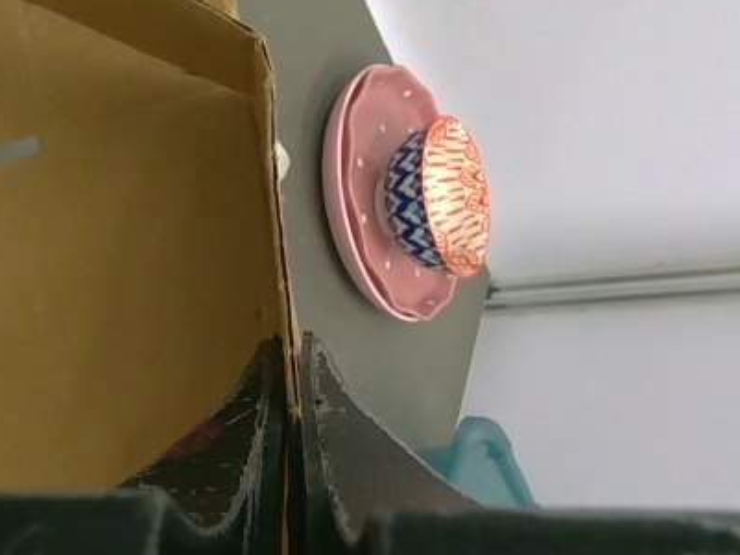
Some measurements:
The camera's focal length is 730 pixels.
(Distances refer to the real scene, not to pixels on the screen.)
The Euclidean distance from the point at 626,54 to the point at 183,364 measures 55.7 centimetres.
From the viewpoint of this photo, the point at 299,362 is 12.7 centimetres away.
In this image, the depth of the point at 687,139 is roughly 66.1 centimetres.
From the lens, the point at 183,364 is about 16.8 centimetres away.
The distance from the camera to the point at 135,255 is 16.7 centimetres.
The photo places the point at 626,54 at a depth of 61.6 centimetres.
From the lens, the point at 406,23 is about 64.2 centimetres away.
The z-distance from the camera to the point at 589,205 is 74.5 centimetres.
